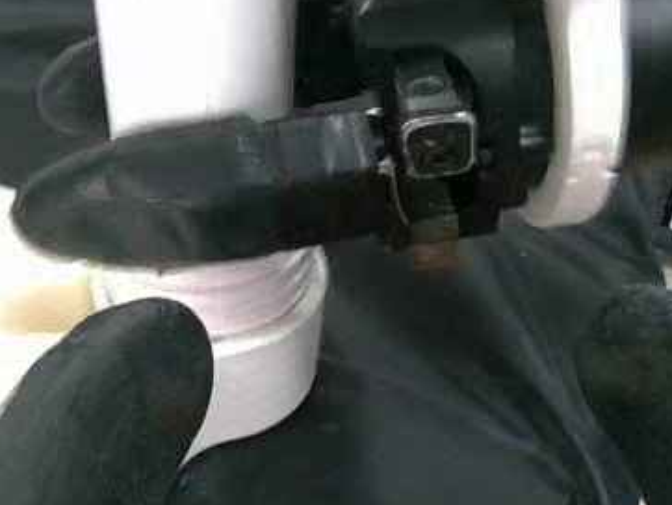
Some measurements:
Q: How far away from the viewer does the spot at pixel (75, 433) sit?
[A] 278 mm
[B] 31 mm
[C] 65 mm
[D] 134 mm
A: C
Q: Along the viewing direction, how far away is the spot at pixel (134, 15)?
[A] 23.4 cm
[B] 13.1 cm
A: B
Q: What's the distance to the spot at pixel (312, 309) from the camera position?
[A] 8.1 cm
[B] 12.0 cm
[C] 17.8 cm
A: C
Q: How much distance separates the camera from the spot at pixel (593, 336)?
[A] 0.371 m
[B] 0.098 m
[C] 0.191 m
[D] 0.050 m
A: B
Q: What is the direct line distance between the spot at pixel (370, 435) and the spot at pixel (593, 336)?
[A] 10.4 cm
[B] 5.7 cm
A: A
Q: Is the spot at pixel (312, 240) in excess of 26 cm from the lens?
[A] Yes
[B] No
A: B
